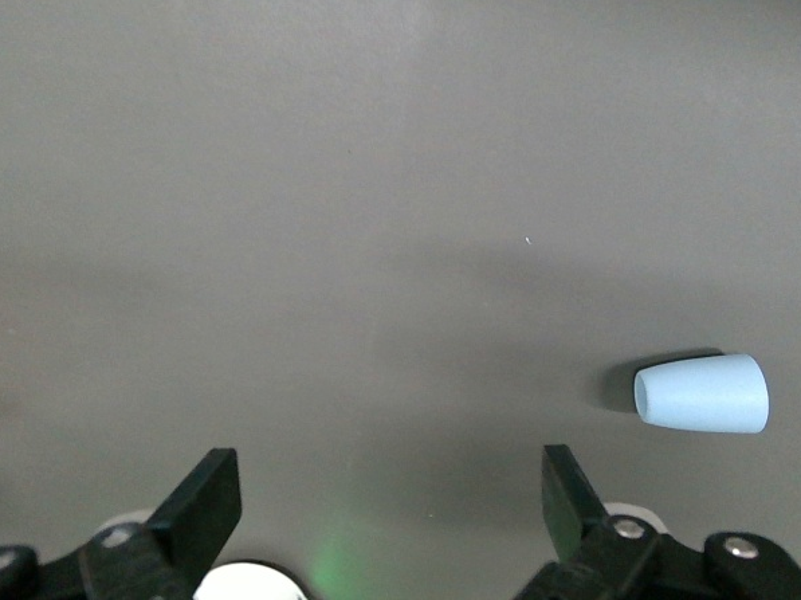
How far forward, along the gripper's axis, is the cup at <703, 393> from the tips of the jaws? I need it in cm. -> approximately 32.3 cm
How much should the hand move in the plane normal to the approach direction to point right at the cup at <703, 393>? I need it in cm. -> right: 27.5 cm, then down: 7.1 cm
